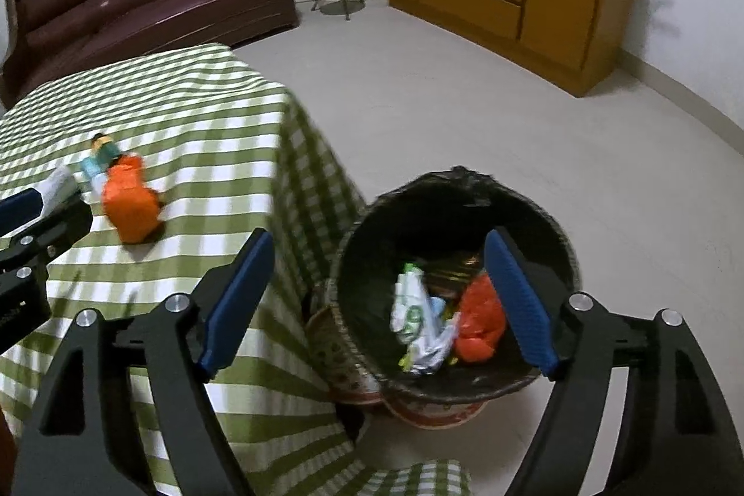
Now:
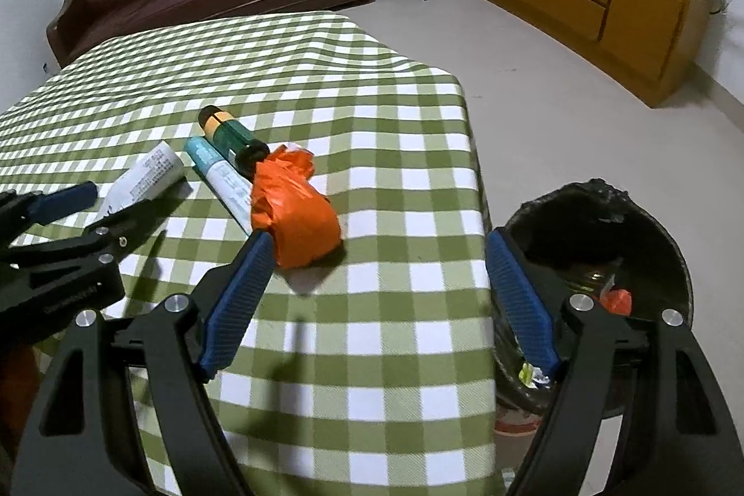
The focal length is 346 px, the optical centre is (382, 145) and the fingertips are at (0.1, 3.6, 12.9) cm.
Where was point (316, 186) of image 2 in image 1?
[155, 185]
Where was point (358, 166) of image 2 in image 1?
[184, 167]
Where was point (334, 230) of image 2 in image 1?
[151, 213]
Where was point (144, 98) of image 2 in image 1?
[62, 133]
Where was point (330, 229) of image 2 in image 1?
[146, 211]
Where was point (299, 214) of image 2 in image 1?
[123, 199]
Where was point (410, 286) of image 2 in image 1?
[198, 252]
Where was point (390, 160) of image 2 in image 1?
[208, 160]
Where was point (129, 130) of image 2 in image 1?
[49, 160]
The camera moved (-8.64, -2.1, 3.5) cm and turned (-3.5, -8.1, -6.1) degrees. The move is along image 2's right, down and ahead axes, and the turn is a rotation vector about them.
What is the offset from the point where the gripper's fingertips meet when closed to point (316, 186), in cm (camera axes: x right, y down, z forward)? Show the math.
Same point in image 1: (155, 185)
Lens distortion: too large to triangulate
Depth ≈ 17.8 cm
Right of the camera = (x − centre x) × depth / focal length = (316 − 382) × 17.8 / 346 = -3.4 cm
Down from the camera = (y − centre y) × depth / focal length = (186 − 145) × 17.8 / 346 = 2.1 cm
From the fingertips = (right, down, depth) − fingertips = (-3.4, 2.1, 17.8) − (0.1, 3.6, 12.9) = (-3.5, -1.5, 4.9) cm
Is that point where the fingertips would close? no
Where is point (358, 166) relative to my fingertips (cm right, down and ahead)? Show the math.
Same point in image 1: (184, 167)
Lens distortion: too large to triangulate
Depth ≈ 18.2 cm
Right of the camera = (x − centre x) × depth / focal length = (358 − 382) × 18.2 / 346 = -1.3 cm
Down from the camera = (y − centre y) × depth / focal length = (166 − 145) × 18.2 / 346 = 1.1 cm
From the fingertips = (right, down, depth) − fingertips = (-1.3, 1.1, 18.2) − (0.1, 3.6, 12.9) = (-1.4, -2.5, 5.3) cm
Is that point where the fingertips would close? no
